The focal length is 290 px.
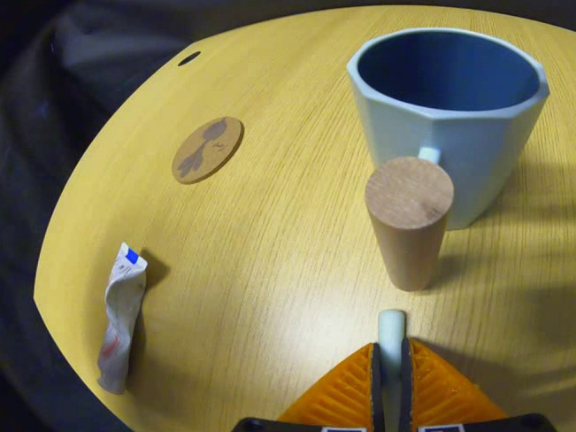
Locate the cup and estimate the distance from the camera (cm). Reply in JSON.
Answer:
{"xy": [448, 119], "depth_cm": 6.8}

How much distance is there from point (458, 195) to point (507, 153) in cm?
3.3

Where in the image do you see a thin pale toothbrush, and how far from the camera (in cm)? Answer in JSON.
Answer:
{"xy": [390, 332], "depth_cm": 12.8}

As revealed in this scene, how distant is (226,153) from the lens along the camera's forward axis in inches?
9.76

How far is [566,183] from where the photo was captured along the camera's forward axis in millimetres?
120

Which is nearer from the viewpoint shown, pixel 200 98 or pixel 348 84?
pixel 348 84

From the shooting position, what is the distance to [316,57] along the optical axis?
29.0 centimetres

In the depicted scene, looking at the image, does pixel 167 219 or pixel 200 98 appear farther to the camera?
pixel 200 98

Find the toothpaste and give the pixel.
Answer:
(119,319)

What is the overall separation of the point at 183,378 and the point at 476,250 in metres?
0.230

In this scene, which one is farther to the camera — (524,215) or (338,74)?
(338,74)

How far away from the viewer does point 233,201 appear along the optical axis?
221 millimetres

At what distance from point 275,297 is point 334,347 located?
0.050 metres

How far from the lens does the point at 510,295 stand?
11.2 centimetres

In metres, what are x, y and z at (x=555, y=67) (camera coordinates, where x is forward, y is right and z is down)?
(0.165, 0.262, -0.203)

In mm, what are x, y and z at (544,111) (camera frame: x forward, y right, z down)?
(150, 200, -110)

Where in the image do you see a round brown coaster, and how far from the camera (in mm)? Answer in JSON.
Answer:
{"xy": [207, 149], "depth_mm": 264}

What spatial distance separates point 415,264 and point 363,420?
64 millimetres

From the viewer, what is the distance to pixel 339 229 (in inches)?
6.81

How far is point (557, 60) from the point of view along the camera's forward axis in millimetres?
167

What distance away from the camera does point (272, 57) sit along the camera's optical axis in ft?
1.088
